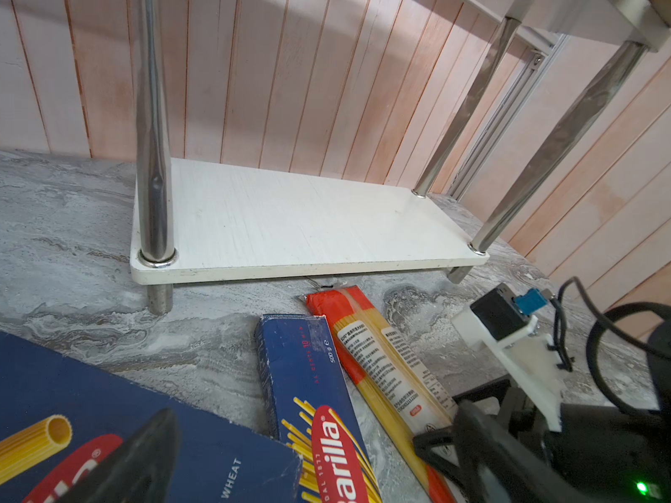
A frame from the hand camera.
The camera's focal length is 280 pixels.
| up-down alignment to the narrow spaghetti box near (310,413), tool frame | down: 11 cm |
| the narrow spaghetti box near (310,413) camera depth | 22 cm |
